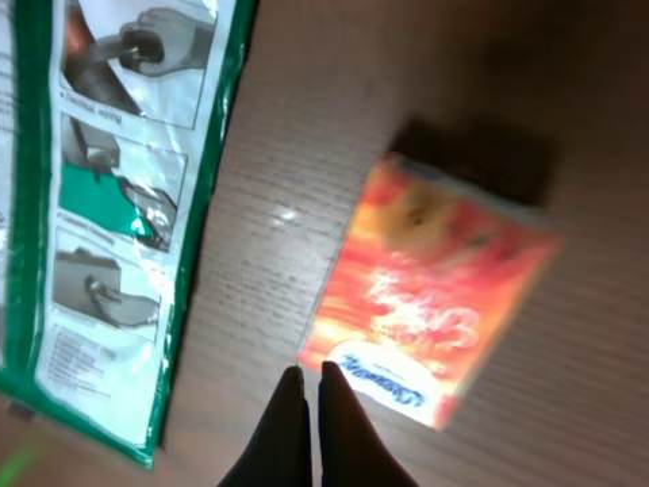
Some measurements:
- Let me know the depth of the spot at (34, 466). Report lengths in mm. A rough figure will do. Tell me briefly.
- Depth: 258 millimeters.
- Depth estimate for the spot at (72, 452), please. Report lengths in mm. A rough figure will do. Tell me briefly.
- Close to 243 millimeters.
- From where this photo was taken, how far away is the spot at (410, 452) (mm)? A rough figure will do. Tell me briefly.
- That's 184 millimeters.
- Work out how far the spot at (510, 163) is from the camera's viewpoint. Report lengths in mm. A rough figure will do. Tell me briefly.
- Roughly 136 millimeters.
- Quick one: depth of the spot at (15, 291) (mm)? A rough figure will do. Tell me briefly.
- 191 millimeters.
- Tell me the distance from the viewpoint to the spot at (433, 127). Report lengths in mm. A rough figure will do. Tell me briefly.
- 138 millimeters or so.
